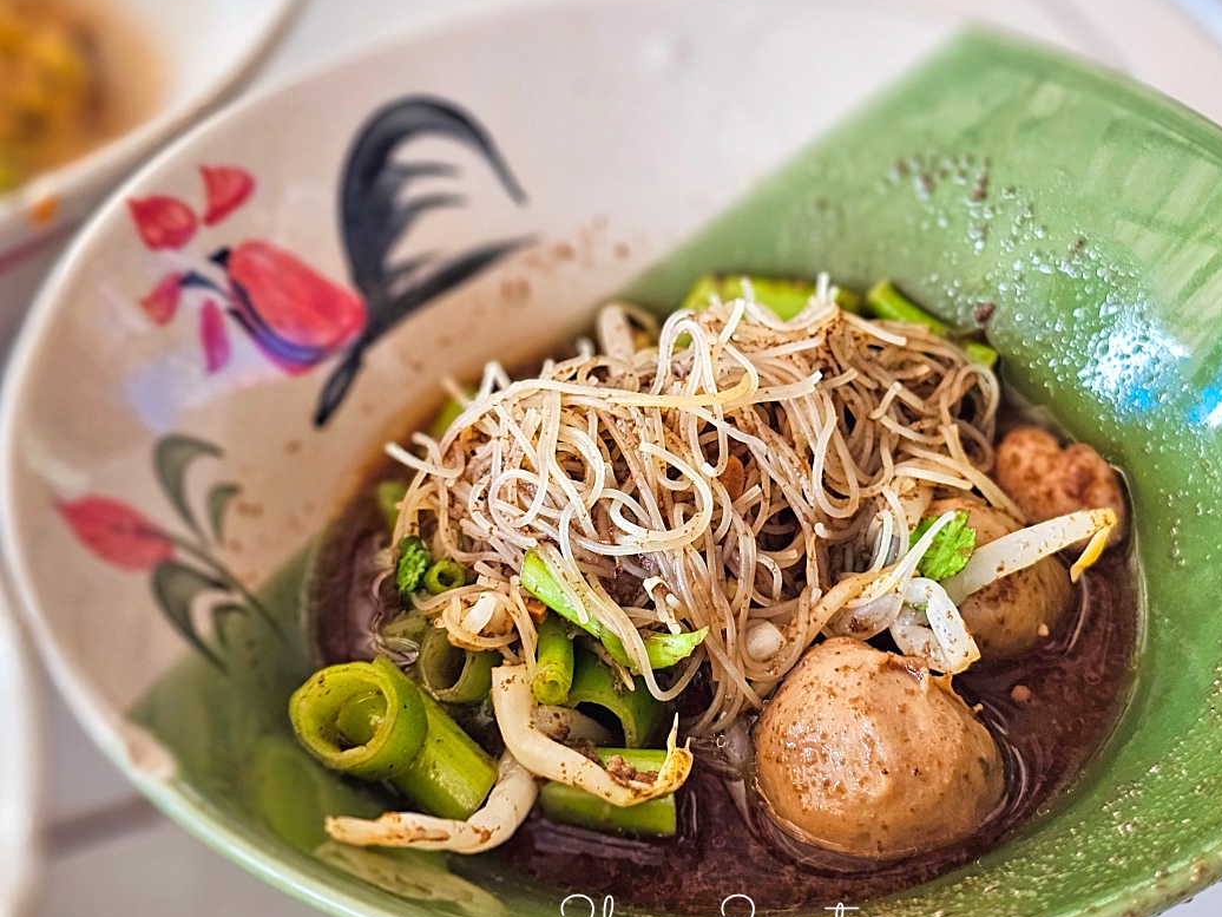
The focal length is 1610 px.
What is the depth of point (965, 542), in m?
0.211
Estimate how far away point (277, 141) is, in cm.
24.9
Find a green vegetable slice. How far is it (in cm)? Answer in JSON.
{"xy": [595, 627], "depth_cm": 20.6}
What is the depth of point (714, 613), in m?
0.211
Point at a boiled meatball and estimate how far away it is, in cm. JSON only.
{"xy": [872, 753], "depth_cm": 19.3}
